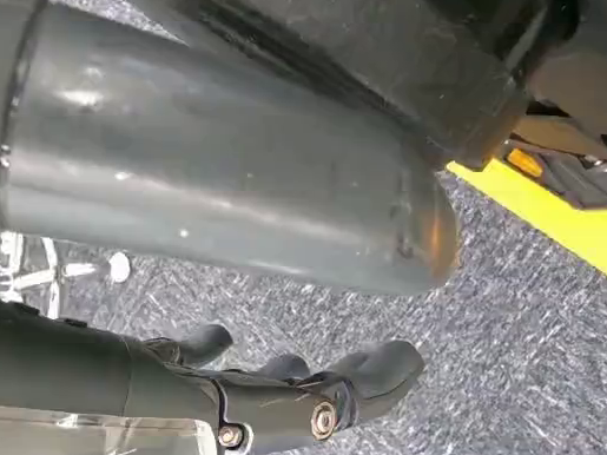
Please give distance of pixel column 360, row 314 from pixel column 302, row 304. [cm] 8.3 centimetres.
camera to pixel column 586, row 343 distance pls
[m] 0.542 metres.
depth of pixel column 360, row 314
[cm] 65.7 centimetres.
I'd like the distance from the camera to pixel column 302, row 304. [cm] 69.4 centimetres.
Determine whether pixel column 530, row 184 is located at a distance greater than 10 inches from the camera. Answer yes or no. Yes.
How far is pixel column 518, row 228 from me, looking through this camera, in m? 0.572 metres.
